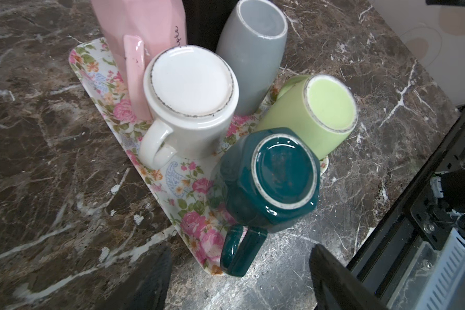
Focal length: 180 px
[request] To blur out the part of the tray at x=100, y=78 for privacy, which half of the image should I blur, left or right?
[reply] left
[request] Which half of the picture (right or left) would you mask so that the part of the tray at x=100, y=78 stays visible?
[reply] right
